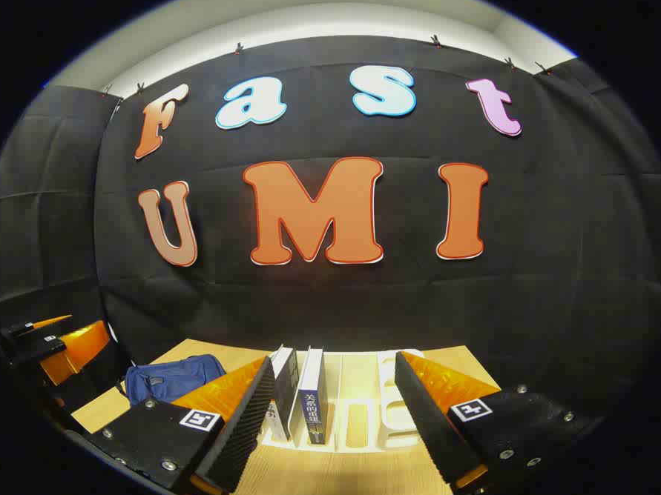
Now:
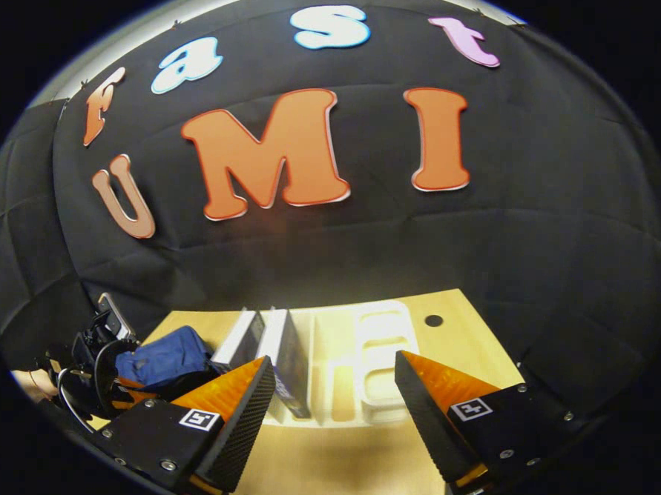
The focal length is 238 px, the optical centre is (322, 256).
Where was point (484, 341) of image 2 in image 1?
hidden
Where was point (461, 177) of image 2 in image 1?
[476, 247]
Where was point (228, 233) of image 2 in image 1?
[267, 277]
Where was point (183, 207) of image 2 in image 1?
[227, 243]
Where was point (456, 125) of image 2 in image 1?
[478, 199]
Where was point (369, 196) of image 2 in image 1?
[398, 261]
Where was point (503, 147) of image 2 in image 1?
[516, 218]
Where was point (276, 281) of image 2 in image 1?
[302, 326]
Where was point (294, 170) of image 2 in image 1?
[339, 231]
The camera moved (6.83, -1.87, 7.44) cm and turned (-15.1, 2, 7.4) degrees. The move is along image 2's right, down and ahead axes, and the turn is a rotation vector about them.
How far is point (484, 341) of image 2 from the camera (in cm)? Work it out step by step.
In image 1: hidden, so can't triangulate
Depth by eye: about 50.6 cm
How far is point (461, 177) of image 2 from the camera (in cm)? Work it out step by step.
In image 1: (476, 247)
Lens distortion: too large to triangulate
Depth by eye: about 53.2 cm
